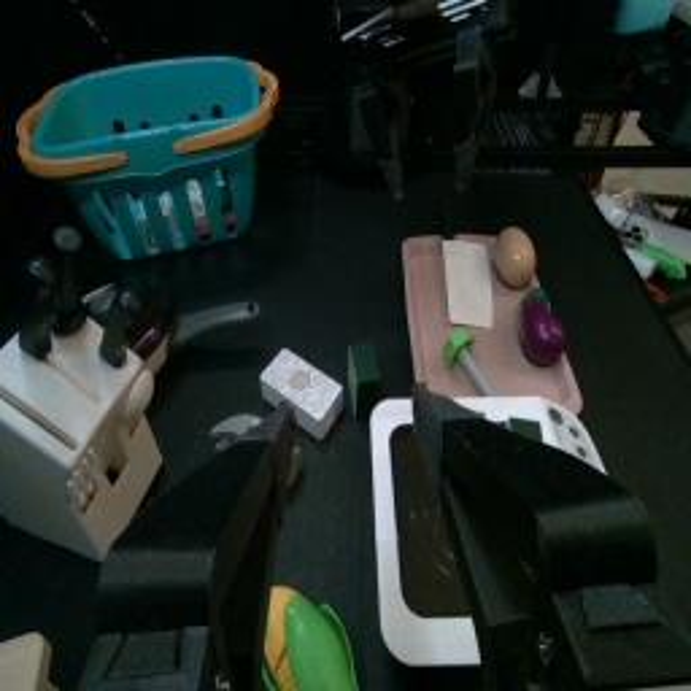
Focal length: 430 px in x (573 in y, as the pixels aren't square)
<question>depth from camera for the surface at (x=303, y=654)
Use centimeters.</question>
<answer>Depth: 23 cm.</answer>
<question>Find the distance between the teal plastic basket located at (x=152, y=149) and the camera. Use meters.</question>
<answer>Roughly 0.42 m.</answer>
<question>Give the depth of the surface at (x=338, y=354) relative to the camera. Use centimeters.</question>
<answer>Around 42 cm.</answer>
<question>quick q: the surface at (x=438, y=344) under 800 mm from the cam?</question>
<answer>yes</answer>
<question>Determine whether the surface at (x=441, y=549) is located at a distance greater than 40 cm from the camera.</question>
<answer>no</answer>
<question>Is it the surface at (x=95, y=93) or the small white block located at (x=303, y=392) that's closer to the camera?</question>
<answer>The small white block located at (x=303, y=392) is in front.</answer>
